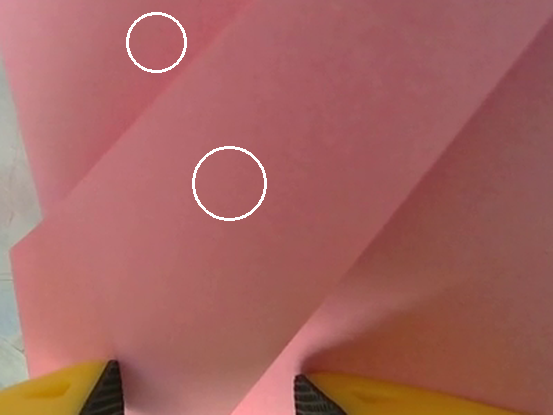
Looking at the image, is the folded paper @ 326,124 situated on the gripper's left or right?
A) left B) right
B)
